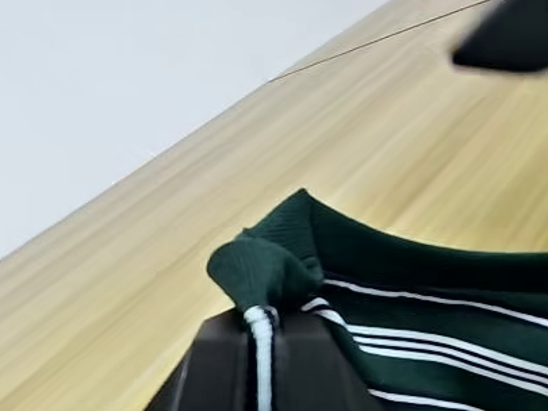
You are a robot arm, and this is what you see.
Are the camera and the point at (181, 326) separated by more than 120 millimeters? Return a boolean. true
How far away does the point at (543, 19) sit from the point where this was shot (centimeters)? It's 15.6 centimeters away.
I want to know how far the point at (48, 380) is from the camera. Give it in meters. Maybe 0.289 meters.
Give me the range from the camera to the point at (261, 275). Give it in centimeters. Its depth is about 8.8 centimeters.
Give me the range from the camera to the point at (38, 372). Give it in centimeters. About 30.5 centimeters from the camera.
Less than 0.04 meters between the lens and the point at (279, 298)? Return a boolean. false
